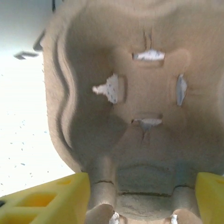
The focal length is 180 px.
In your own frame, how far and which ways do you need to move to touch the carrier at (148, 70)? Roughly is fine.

right by 0 cm / up by 4 cm / forward by 6 cm

